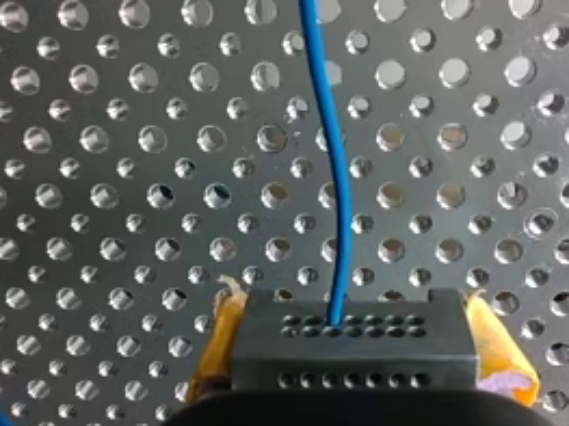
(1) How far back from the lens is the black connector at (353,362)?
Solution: 10.5 centimetres
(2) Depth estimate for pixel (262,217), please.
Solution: 22.8 centimetres
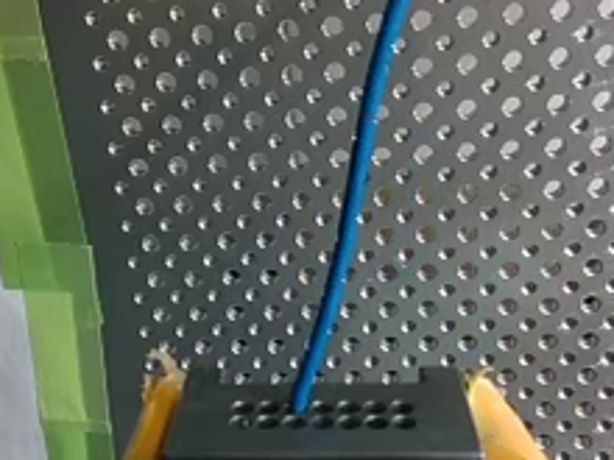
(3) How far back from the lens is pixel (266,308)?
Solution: 43.7 centimetres
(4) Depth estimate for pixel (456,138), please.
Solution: 39.8 centimetres
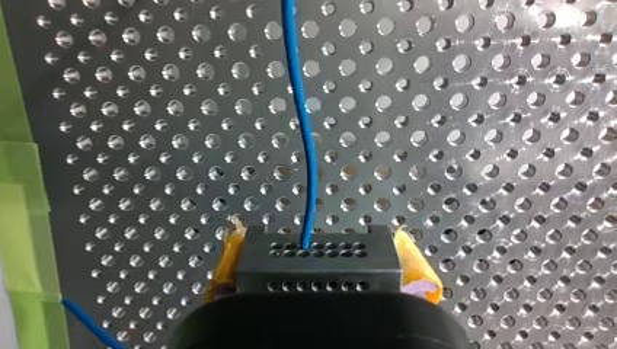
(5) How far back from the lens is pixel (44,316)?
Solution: 31.4 centimetres
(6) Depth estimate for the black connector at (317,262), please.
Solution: 11.0 centimetres
